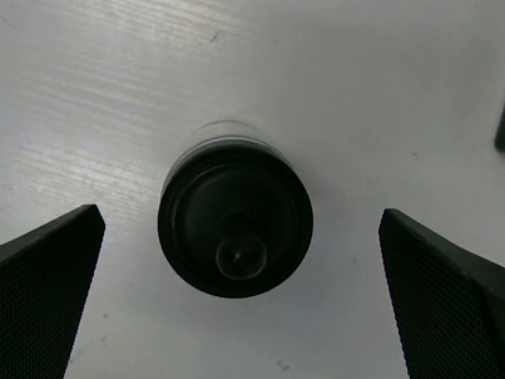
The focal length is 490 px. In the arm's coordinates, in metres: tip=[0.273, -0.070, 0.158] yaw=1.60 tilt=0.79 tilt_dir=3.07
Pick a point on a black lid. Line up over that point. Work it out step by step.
Black lid: pixel (236, 210)
Spot straight below the gripper: (232, 195)
Offset right in the image ~ 0.001 m
Offset up in the image ~ -0.006 m
Image right, in the arm's axes = (cos(yaw), sin(yaw)) = (cos(1.60), sin(1.60)) = (-0.029, 1.000)
Image up, in the arm's axes = (-sin(yaw), cos(yaw)) = (-1.000, -0.029)
Move = offset right * image right + offset up * image up = 0.001 * (-0.029, 1.000) + (-0.006) * (-1.000, -0.029) = (0.006, 0.001) m
Goal = tip + move = (0.273, -0.070) + (0.006, 0.001) = (0.279, -0.069) m
Distance to move = sqrt(0.006**2 + 0.001**2) = 0.006 m
Lined up to begin with (within 0.02 m)? 0.006 < 0.02, so yes
